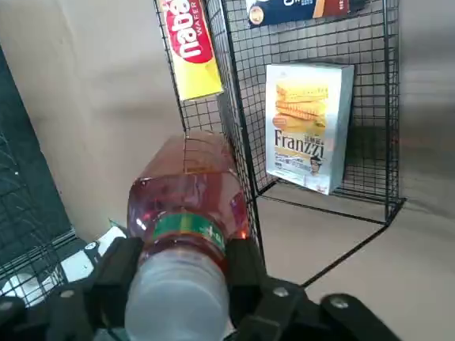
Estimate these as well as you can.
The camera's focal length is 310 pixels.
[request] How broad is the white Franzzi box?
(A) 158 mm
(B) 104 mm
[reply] B
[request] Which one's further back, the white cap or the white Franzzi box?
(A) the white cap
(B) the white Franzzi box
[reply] B
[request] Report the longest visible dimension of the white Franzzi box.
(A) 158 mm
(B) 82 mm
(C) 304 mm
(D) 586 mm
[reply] A
